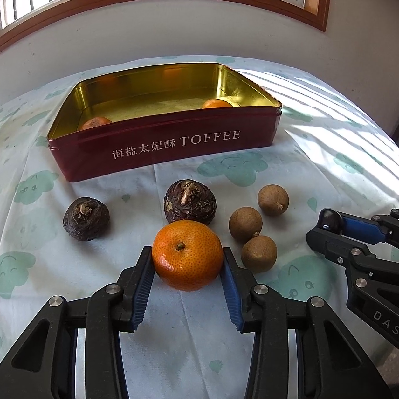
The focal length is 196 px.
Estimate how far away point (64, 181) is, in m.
0.169
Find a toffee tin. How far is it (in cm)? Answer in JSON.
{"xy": [172, 144], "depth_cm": 17.0}
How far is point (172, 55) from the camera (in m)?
0.543
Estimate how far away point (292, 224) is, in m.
0.143
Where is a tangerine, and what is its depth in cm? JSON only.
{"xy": [187, 260], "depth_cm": 9.5}
